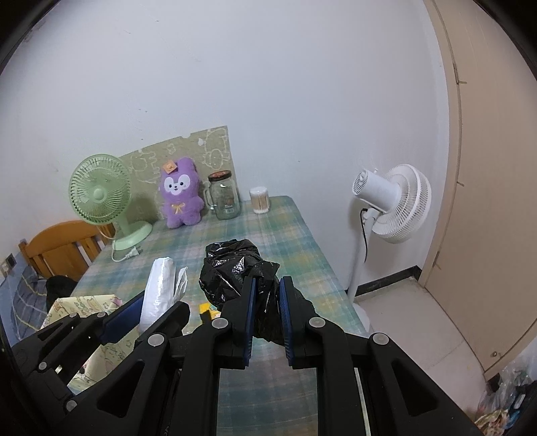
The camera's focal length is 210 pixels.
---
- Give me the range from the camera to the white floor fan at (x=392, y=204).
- Approx. 590 mm
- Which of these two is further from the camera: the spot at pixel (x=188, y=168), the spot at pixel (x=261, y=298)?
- The spot at pixel (x=188, y=168)
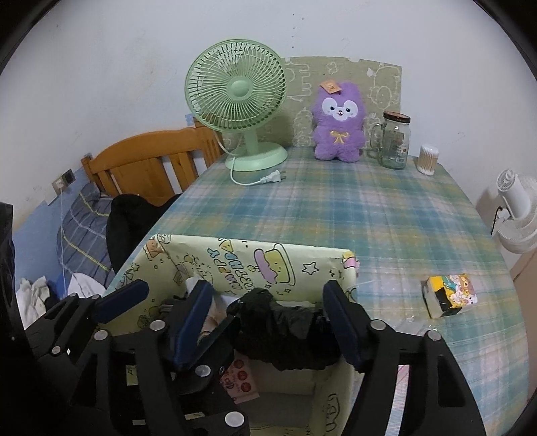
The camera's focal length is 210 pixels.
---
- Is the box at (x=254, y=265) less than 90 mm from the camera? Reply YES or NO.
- NO
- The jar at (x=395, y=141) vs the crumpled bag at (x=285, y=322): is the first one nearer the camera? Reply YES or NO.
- NO
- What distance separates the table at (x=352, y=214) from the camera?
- Approx. 329 mm
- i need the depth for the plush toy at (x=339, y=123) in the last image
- Approx. 429 mm
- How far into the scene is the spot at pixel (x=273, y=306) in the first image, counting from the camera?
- Approx. 122 mm
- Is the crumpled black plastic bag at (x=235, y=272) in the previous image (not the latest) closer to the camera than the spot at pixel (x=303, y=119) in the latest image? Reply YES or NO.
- YES
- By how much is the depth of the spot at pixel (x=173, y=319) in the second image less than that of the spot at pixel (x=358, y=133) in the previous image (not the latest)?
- 585 mm
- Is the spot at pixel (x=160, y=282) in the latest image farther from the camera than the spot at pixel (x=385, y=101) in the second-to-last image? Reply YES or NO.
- NO
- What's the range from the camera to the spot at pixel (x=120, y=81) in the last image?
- Approx. 506 mm
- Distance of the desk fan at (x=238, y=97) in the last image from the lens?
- Approx. 342 mm
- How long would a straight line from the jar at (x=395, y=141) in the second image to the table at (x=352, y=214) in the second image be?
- Approx. 263 mm
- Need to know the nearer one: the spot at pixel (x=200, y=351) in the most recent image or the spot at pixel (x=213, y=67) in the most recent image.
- The spot at pixel (x=200, y=351) in the most recent image
